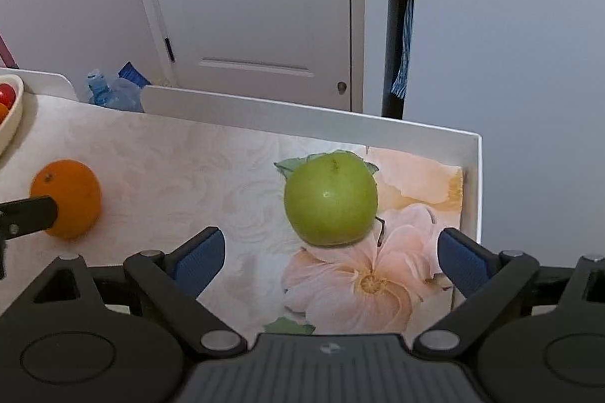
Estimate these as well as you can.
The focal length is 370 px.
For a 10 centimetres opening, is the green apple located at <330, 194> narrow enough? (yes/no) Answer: Yes
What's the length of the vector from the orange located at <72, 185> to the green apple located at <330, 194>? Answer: 17.2 centimetres
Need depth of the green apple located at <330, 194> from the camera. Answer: 19.0 centimetres
